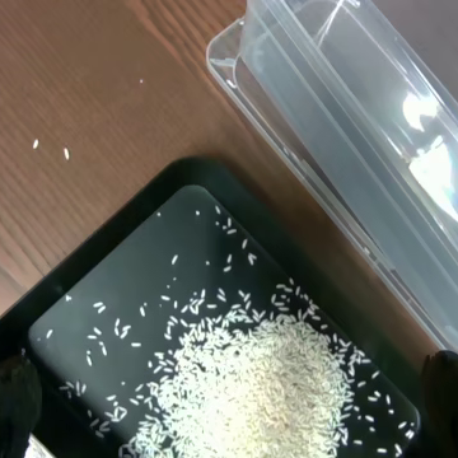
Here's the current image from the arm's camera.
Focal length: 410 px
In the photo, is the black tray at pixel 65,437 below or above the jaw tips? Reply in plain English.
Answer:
The black tray at pixel 65,437 appears below the jaw tips in the photo.
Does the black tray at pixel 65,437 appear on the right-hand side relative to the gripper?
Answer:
No
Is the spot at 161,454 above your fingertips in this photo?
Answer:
No.
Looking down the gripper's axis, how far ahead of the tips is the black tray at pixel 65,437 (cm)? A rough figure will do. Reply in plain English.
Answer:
Moving straight along its axis, the tool tip reaches the level of the black tray at pixel 65,437 after 11 cm.
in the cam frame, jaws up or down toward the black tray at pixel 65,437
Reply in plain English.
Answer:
For pointing at the black tray at pixel 65,437, the required shift in the wrist image is down.
